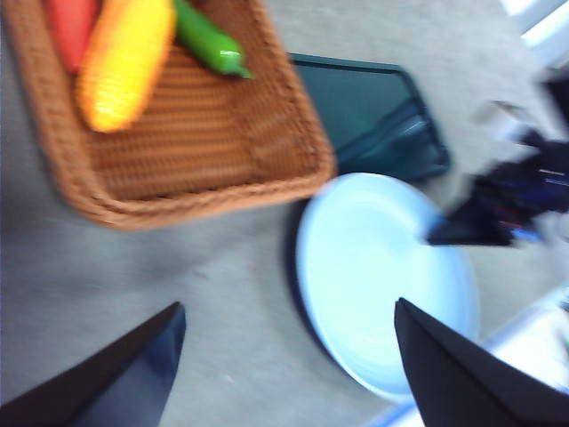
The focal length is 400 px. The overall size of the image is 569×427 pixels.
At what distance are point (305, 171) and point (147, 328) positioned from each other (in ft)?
0.782

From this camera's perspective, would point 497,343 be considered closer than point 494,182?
No

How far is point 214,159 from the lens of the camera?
336mm

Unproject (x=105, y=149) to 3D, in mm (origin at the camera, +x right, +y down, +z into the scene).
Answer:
(-133, -46, 290)

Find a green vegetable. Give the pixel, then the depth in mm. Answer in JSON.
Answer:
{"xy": [209, 40], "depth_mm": 341}

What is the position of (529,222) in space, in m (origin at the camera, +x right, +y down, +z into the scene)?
(0.218, 0.008, 0.371)

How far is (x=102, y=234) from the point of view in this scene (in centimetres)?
27.8

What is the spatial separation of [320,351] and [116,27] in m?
0.286

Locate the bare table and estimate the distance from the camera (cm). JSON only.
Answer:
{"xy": [205, 294], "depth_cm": 30.0}

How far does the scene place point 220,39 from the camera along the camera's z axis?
0.343 metres

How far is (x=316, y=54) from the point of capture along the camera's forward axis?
19.07 inches

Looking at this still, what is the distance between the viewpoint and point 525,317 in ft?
1.635

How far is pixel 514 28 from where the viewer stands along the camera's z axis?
35.87 inches

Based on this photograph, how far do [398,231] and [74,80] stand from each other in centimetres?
32.7

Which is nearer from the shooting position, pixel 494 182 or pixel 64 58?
pixel 64 58

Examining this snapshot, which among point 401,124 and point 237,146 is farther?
point 401,124

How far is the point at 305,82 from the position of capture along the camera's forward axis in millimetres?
447

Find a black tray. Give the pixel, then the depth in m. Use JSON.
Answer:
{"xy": [369, 120], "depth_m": 0.482}

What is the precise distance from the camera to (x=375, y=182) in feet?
1.364

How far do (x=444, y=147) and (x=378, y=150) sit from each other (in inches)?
5.03

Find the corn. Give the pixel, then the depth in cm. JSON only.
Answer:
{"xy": [125, 58], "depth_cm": 27.2}

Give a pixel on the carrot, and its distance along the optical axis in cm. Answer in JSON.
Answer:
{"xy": [72, 27], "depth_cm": 28.2}
